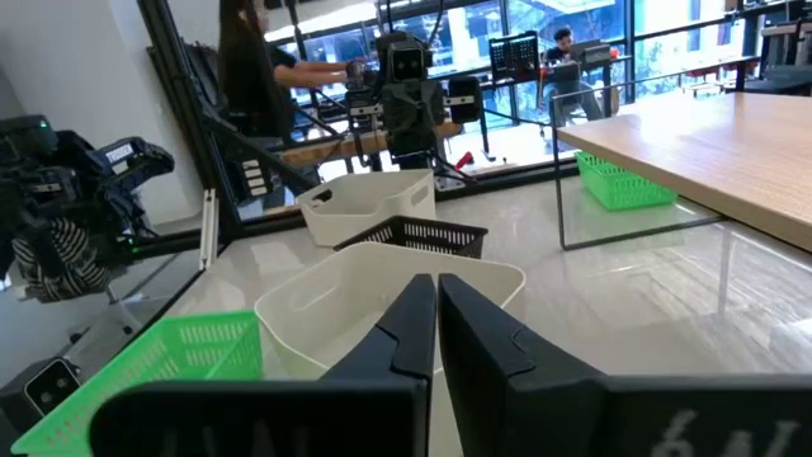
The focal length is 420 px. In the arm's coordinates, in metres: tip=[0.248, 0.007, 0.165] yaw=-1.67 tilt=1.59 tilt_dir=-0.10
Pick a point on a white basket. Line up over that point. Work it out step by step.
White basket: pixel (327, 310)
Spot straight below the gripper: below the picture
Gap right in the picture ~ -0.120 m
Gap up in the picture ~ 0.275 m
Picture right, in the arm's axes = (cos(yaw), sin(yaw)) = (cos(-1.67), sin(-1.67)) = (-0.099, -0.995)
Picture up, in the arm's axes = (-sin(yaw), cos(yaw)) = (0.995, -0.099)
Move = gap right * picture right + gap up * picture up = -0.120 * (-0.099, -0.995) + 0.275 * (0.995, -0.099) = (0.286, 0.092) m
New position = tip + move = (0.248, 0.007) + (0.286, 0.092) = (0.534, 0.099) m
Distance to move = sqrt(0.286**2 + 0.092**2) = 0.300 m
Lined up to begin with (within 0.02 m)? 0.300 >= 0.02, so no
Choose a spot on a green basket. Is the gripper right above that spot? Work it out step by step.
Green basket: pixel (201, 347)
Spot straight below the gripper: below the picture
Gap right in the picture ~ -0.248 m
Gap up in the picture ~ 0.251 m
Picture right, in the arm's axes = (cos(yaw), sin(yaw)) = (cos(-1.67), sin(-1.67)) = (-0.099, -0.995)
Picture up, in the arm's axes = (-sin(yaw), cos(yaw)) = (0.995, -0.099)
Move = gap right * picture right + gap up * picture up = -0.248 * (-0.099, -0.995) + 0.251 * (0.995, -0.099) = (0.274, 0.222) m
New position = tip + move = (0.248, 0.007) + (0.274, 0.222) = (0.522, 0.229) m
Distance to move = sqrt(0.274**2 + 0.222**2) = 0.353 m
Lined up (within 0.02 m)? 0.353 >= 0.02, so no
